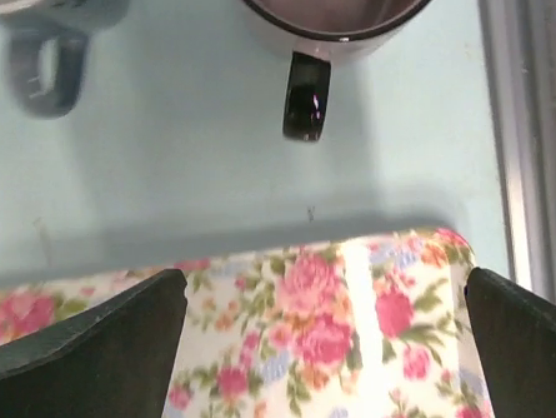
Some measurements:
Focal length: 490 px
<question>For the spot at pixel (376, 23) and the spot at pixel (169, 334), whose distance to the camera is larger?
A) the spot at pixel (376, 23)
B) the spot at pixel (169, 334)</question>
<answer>A)</answer>
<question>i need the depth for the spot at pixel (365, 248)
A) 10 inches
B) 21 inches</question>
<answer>A)</answer>
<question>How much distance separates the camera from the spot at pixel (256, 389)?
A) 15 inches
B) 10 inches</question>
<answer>B)</answer>
